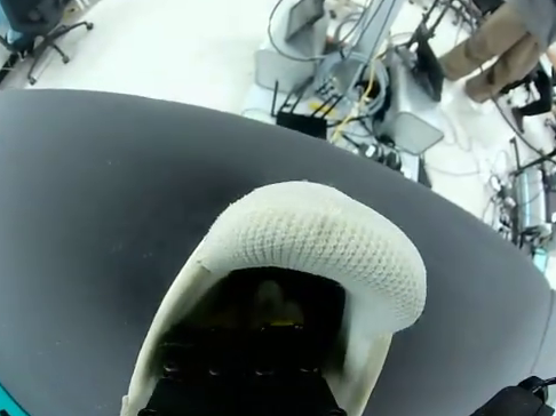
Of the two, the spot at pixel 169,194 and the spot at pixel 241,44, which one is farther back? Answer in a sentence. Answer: The farther one is the spot at pixel 241,44.
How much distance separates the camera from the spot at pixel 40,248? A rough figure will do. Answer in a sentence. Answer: It's 13 centimetres away.
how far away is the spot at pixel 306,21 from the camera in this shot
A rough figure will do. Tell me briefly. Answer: Approximately 62 centimetres.
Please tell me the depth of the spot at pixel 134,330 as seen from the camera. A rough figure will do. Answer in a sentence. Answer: I'd say 13 centimetres.
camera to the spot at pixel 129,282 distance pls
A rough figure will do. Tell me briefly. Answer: About 13 centimetres.
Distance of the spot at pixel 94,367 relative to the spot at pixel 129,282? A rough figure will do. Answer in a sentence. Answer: It's about 9 centimetres.
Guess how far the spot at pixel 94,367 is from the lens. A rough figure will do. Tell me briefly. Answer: Depth: 11 centimetres.
